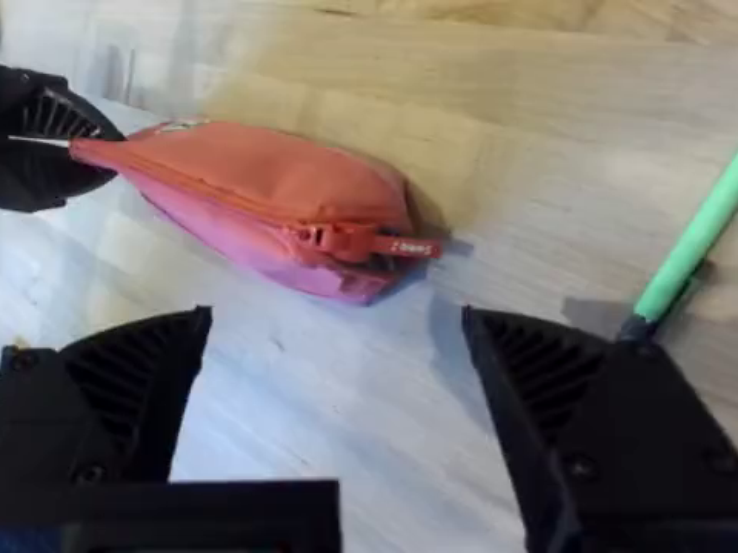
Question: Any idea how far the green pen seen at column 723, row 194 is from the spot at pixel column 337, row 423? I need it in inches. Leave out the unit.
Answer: 9.2

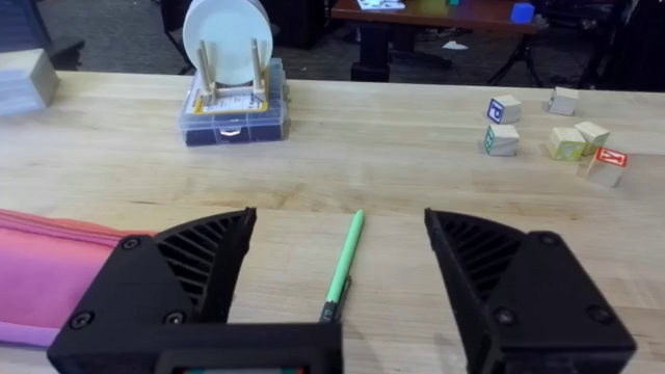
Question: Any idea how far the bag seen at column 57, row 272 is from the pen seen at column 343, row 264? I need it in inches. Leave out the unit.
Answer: 8.5

